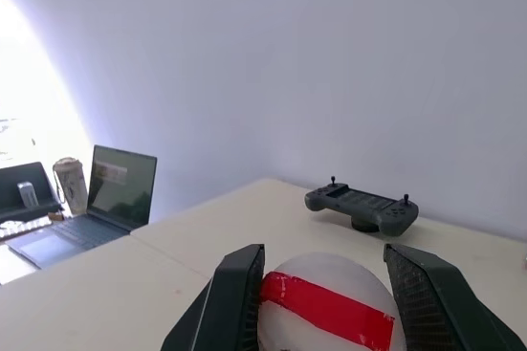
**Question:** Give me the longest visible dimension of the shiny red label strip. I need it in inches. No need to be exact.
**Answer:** 1 inch

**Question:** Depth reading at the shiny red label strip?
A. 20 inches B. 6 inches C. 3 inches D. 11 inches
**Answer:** C.

